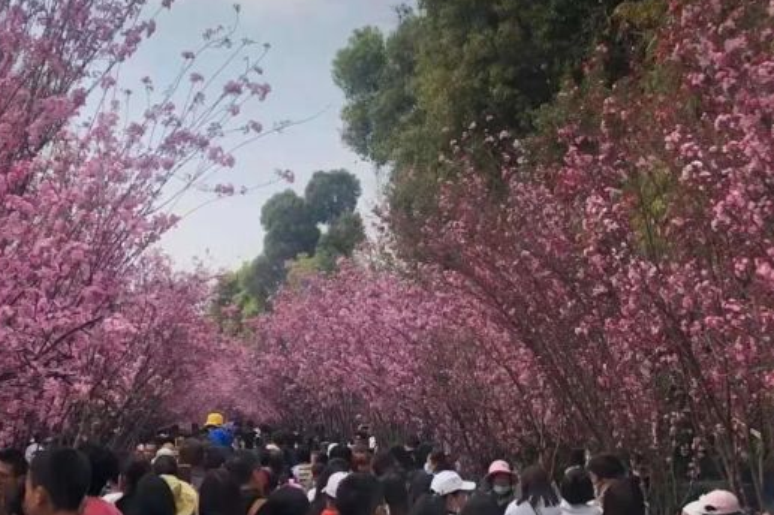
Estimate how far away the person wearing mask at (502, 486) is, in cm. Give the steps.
Edges: (488, 466), (515, 502)
Physical size: about 33.0 cm
Size in pixels = sqrt((515 - 488)^2 + (502 - 466)^2) = 45 px
Focal length: about 1210 px
Depth = focal length * physical size / size in pixels = 1210 * 33.0 / 45 = 887.3 cm
